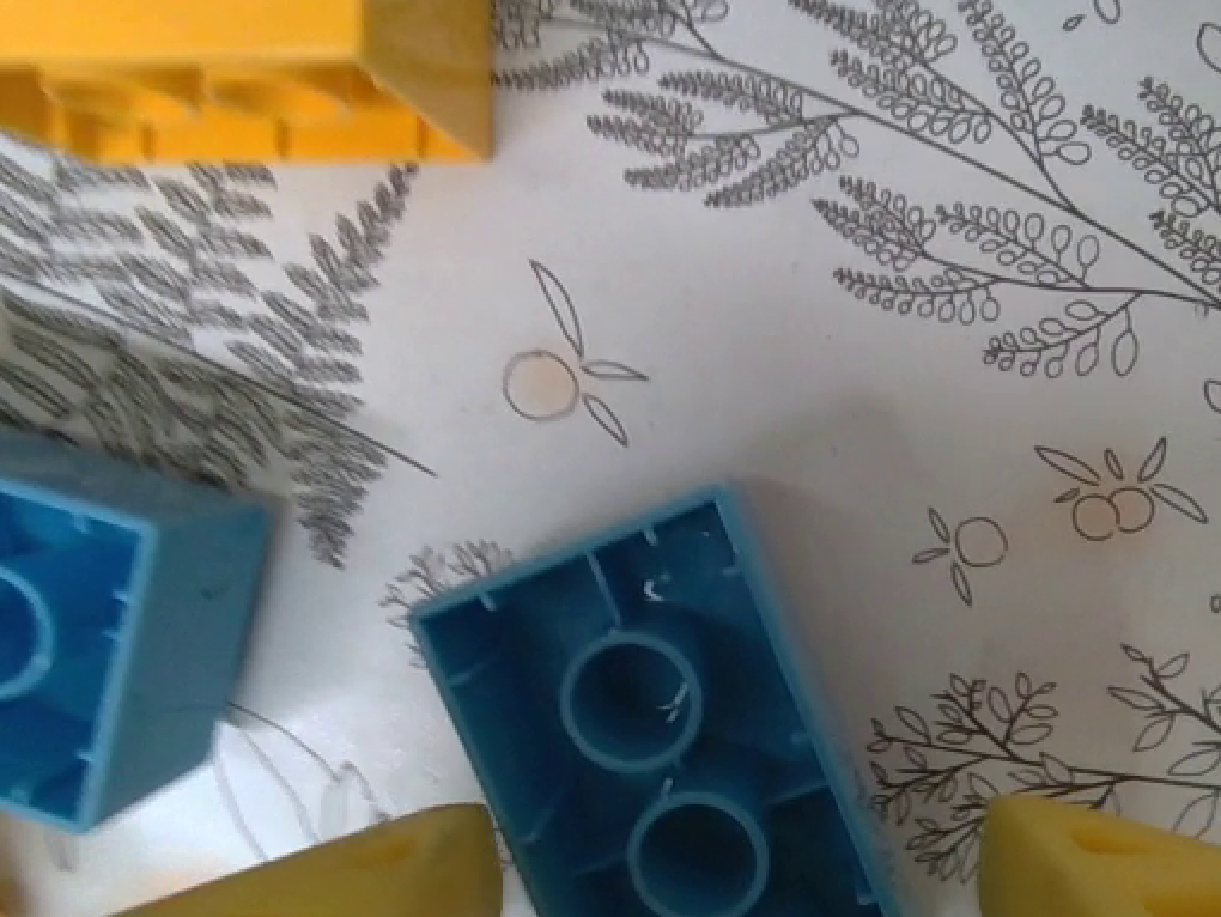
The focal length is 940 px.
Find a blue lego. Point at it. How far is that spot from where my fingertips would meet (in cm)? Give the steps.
Where the fingertips would meet: pixel (742, 843), depth ≈ 9.3 cm
Blue lego: pixel (635, 709), depth ≈ 10.3 cm
Forward = object depth - fingertip depth = 10.3 - 9.3 = 1.0 cm
Right of the fingertips ≈ -1.2 cm
Down from the fingertips ≈ -1.1 cm
Total distance = √(forward² + right² + down²) = √(1.0² + (-1.2)² + (-1.1)²) = 1.9 cm
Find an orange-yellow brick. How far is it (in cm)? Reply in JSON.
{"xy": [118, 34], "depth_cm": 7.5}
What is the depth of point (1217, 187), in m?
0.099
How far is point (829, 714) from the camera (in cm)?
10.6
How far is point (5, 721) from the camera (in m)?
0.094
